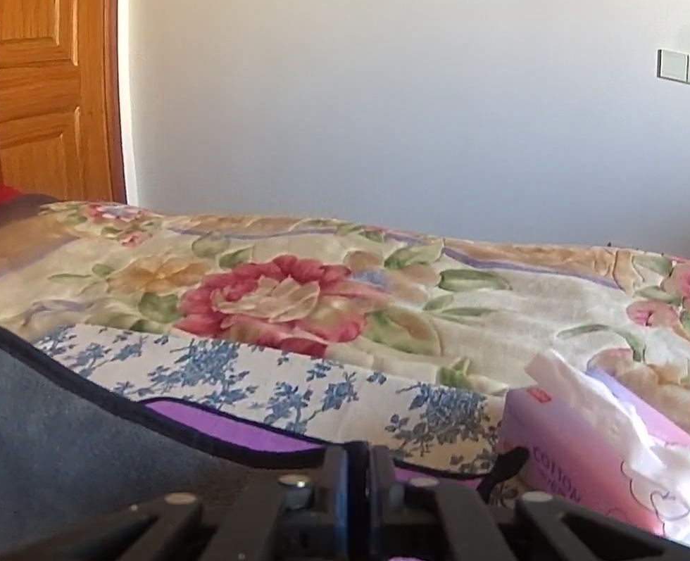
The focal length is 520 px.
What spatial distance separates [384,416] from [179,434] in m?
0.246

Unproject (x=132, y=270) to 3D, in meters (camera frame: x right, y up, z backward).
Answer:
(-0.330, 0.021, -0.764)

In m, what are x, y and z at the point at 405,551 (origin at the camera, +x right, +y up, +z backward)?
(0.011, -0.049, -0.086)

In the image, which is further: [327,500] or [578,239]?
[578,239]

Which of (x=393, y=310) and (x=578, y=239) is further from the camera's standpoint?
(x=578, y=239)

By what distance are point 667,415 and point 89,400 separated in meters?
0.460

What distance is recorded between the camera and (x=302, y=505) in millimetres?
90

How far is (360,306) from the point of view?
64.2cm

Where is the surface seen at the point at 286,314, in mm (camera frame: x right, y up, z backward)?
(-70, -40, -629)

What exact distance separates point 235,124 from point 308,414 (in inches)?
60.83

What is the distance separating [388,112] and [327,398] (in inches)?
50.95

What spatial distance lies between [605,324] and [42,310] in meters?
0.727

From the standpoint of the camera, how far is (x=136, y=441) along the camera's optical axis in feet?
0.569

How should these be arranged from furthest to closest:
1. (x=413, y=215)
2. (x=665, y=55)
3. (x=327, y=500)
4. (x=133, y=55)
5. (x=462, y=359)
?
(x=133, y=55) > (x=413, y=215) > (x=665, y=55) > (x=462, y=359) > (x=327, y=500)

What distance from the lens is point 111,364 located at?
0.468 metres

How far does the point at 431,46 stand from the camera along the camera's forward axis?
1.431 meters

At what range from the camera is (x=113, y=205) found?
104.1cm

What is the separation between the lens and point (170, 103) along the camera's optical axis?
181.9 cm

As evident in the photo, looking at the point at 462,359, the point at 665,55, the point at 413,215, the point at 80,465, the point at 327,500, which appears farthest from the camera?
the point at 413,215

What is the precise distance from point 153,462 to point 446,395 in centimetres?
28.4

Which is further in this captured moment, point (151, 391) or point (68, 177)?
point (68, 177)

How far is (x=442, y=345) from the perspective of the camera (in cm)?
54.9

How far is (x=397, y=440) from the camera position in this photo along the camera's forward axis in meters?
0.370
